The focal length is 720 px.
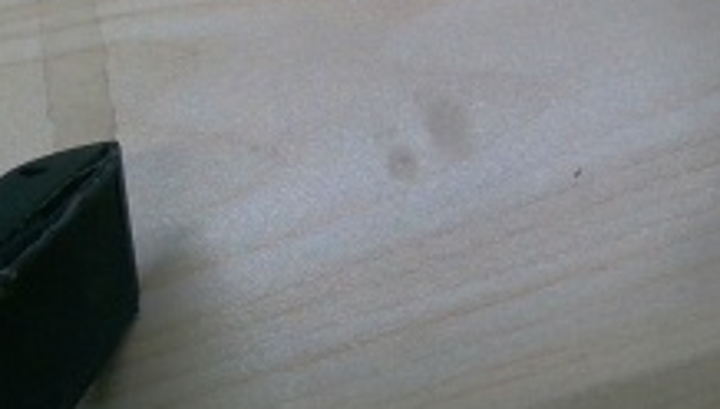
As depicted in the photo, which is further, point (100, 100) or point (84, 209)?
point (100, 100)

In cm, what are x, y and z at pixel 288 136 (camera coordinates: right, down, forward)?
(-1.0, -1.0, 10.7)

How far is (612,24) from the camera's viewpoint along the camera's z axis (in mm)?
109

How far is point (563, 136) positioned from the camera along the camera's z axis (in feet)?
0.341

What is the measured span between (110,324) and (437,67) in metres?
0.058

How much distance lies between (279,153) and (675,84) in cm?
6.1

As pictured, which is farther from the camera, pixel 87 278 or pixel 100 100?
pixel 100 100

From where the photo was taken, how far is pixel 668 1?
0.110 m

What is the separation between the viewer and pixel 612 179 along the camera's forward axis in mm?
101

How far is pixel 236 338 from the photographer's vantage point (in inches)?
3.88

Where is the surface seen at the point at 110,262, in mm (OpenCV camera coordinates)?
(-28, 6, 84)

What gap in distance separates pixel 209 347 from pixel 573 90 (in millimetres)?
64

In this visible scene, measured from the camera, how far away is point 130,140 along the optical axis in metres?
0.109

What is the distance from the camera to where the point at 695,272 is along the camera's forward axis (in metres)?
0.096

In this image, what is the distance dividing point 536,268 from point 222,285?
4.3cm

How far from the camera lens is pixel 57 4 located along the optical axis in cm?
11.8

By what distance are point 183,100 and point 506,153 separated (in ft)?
0.163

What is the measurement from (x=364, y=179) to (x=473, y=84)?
0.023 meters

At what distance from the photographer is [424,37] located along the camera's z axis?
11.1cm

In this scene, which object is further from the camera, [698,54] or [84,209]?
[698,54]

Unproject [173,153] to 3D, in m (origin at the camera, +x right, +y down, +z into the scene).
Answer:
(-0.027, -0.008, 0.108)
